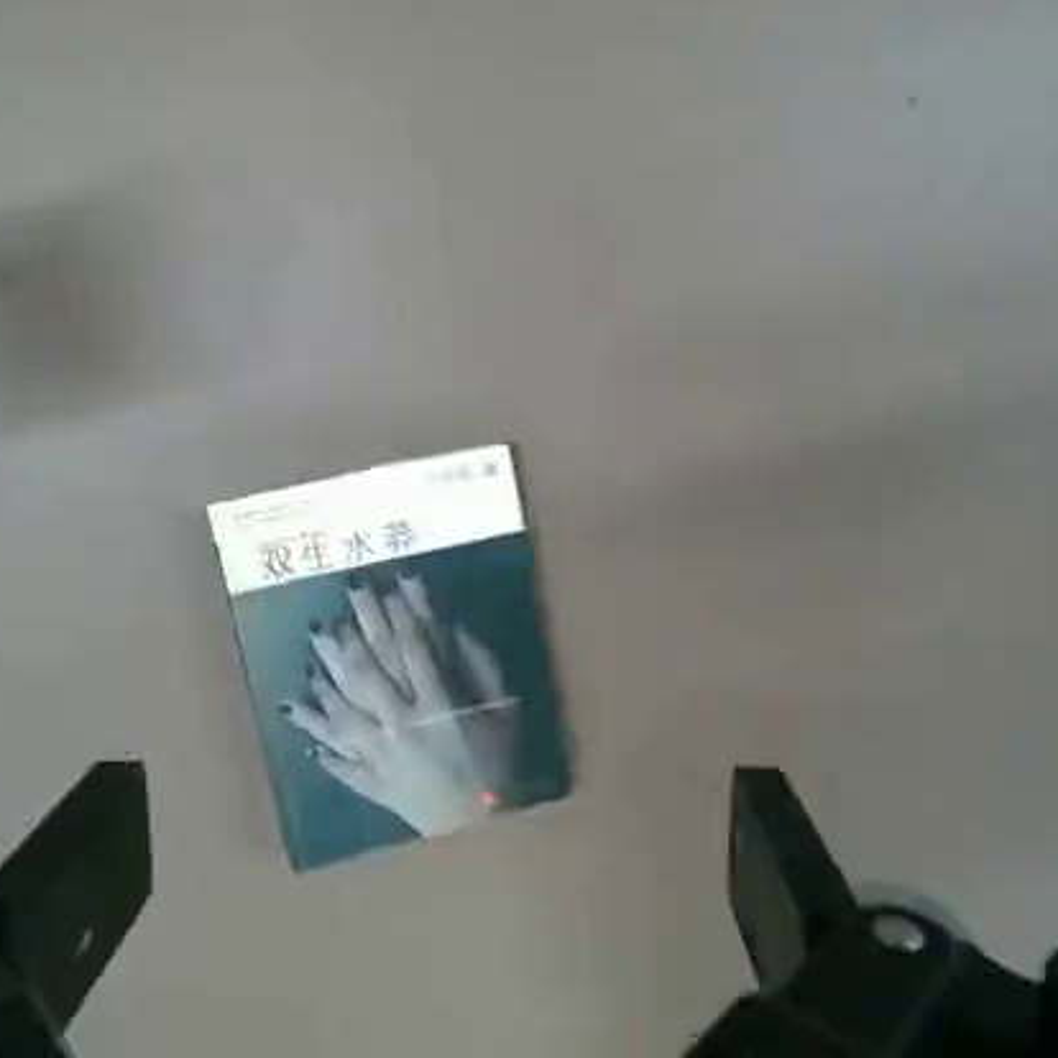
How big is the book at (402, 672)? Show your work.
Real size ≈ 21.0 cm
Edge pixels: (358, 473), (438, 835)
Size in the image = √((438 - 358)² + (835 - 473)²) = 371 px
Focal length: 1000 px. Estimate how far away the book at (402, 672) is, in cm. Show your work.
Depth = focal length · real size / size in the image = 1000 · 21.0 / 371 = 56.6 cm
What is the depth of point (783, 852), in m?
0.113
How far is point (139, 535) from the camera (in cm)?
56.0
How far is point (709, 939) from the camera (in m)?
0.595
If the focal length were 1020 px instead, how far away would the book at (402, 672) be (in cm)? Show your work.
Depth = focal length · real size / size in the image = 1020 · 21.0 / 371 = 57.7 cm
